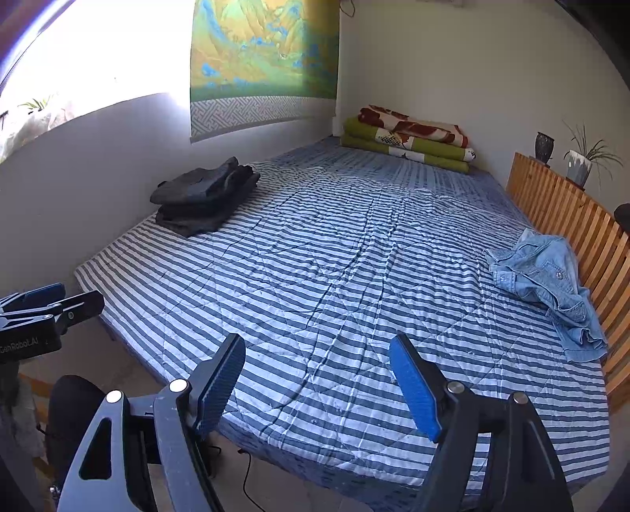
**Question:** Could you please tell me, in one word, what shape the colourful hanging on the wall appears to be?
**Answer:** Rectangular

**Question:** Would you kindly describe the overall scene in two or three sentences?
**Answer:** A bed with a blue-and-white striped cover fills most of the view, with folded dark clothing, a stack of folded bedding and a crumpled denim garment on it. A colourful hanging decorates the wall beside a bright window, and a slatted wooden headboard or panel stands on the right with a plant and a dark cup-like object on top. Black gripper jaws, one with a bright blue pad, reach in from the bottom of the picture.

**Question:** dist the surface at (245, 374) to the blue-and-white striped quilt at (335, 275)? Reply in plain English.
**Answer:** Somewhere around 9.7 in.

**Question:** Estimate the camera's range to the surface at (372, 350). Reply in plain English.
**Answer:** It's about 13.0 in away.

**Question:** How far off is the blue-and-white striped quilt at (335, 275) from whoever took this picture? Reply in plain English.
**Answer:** 18.0 in, roughly.

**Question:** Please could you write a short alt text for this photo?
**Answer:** Robot grippers reach toward a striped bed with folded items and a denim garment on it.

